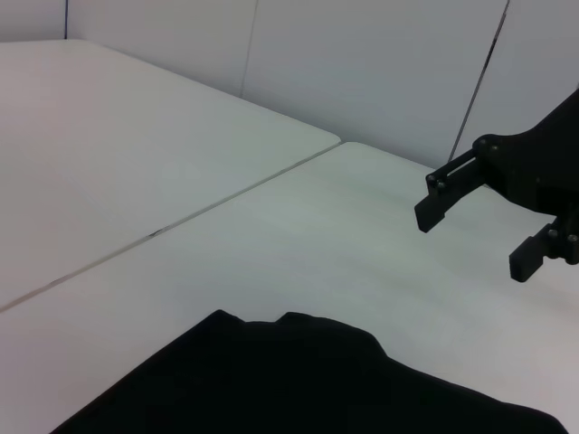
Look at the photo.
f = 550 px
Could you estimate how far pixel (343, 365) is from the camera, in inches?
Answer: 14.7 in.
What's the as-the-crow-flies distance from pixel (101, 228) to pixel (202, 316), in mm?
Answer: 137 mm.
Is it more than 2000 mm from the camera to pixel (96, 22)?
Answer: No.
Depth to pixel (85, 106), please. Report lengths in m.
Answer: 0.729 m.
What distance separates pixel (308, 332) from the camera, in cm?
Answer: 39.5 cm.
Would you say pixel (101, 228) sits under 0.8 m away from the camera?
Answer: Yes.
